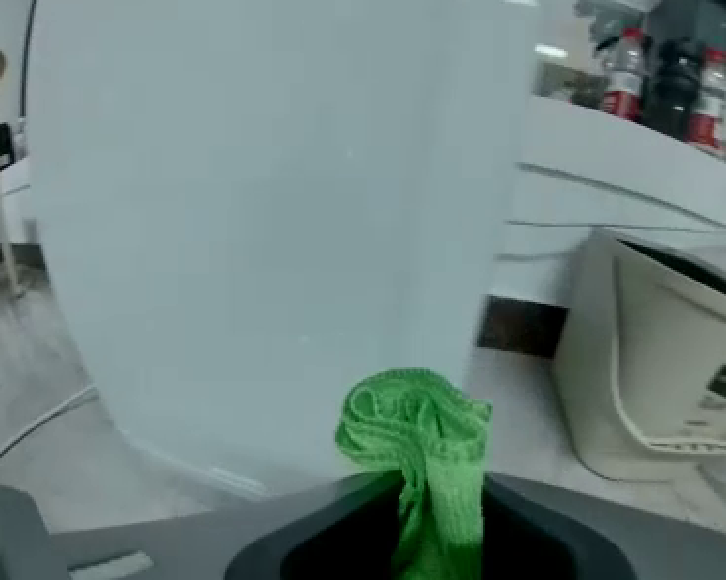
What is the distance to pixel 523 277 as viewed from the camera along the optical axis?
0.389 metres

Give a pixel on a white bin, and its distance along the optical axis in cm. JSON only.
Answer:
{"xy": [683, 381], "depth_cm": 13.7}

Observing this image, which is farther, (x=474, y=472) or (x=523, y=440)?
(x=523, y=440)

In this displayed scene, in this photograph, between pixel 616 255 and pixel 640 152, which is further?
pixel 640 152

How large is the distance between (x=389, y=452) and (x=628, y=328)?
23.3 centimetres

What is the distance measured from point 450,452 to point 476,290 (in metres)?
0.058

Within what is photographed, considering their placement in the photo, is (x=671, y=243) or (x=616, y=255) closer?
(x=616, y=255)

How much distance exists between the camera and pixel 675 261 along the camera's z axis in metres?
0.281

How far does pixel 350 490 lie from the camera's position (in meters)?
0.085

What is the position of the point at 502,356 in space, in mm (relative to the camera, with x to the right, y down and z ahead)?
(217, 102, 423)

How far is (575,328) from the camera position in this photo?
1.005ft

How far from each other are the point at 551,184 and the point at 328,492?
0.416 meters

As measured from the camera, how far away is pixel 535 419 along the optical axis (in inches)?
11.68

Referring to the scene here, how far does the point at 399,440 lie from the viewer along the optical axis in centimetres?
9.7

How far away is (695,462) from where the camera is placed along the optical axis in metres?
0.147

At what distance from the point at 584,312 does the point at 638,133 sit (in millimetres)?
268

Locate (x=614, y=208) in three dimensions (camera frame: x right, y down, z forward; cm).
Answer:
(33.1, -12.5, 31.2)

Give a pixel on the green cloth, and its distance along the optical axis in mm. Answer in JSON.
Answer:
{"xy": [415, 425], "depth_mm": 96}

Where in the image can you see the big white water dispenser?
(275, 125)

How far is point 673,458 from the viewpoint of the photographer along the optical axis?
0.152 metres
